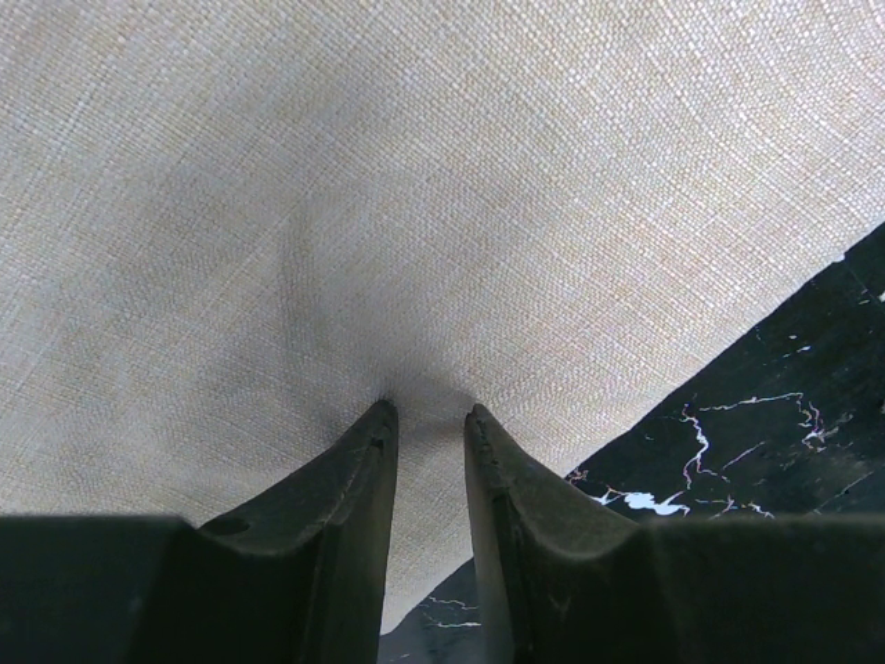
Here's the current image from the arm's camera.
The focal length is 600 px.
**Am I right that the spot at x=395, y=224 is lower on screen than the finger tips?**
no

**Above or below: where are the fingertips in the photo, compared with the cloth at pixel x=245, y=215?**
below

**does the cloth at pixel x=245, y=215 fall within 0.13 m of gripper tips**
yes

